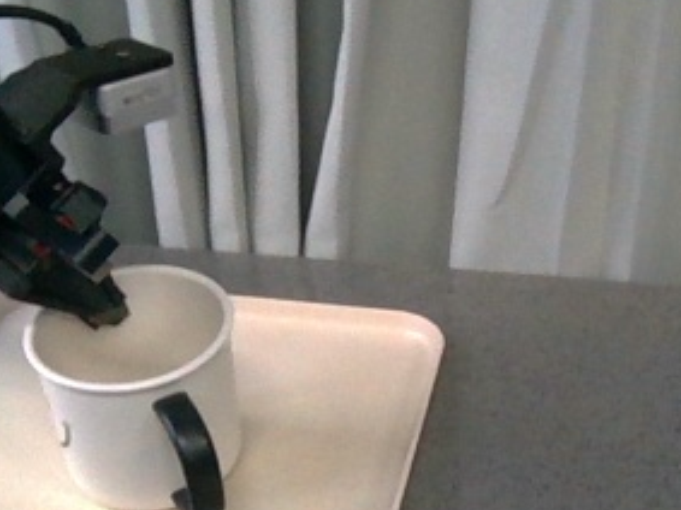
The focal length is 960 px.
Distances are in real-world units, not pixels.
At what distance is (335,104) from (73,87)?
264 millimetres

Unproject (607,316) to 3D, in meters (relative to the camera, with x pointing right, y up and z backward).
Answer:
(0.180, -0.041, -0.636)

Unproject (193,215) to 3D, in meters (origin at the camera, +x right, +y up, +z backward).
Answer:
(-0.108, 0.028, -0.724)

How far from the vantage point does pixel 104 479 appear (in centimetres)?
45.8

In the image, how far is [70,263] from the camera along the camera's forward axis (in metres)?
0.429

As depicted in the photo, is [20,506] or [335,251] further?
[335,251]

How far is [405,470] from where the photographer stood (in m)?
0.477

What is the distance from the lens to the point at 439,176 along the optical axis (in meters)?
0.686

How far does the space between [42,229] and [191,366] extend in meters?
0.086

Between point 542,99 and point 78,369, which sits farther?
point 542,99

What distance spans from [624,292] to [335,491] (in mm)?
295

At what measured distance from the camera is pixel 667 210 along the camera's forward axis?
2.134ft

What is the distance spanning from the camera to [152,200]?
0.752m

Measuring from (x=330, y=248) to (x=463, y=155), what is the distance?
0.413 feet

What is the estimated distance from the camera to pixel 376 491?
1.555 feet

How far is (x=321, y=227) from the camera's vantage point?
2.306 ft

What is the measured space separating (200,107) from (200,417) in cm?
31.4

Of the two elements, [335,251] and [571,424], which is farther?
[335,251]

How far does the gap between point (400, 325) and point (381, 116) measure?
5.97 inches

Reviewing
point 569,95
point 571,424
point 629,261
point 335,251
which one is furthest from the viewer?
point 335,251

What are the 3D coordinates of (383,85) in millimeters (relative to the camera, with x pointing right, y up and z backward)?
(30, 112, -660)

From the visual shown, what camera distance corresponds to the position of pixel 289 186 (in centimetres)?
68.9

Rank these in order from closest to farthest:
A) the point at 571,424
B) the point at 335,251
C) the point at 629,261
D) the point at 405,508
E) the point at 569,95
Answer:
the point at 405,508
the point at 571,424
the point at 569,95
the point at 629,261
the point at 335,251
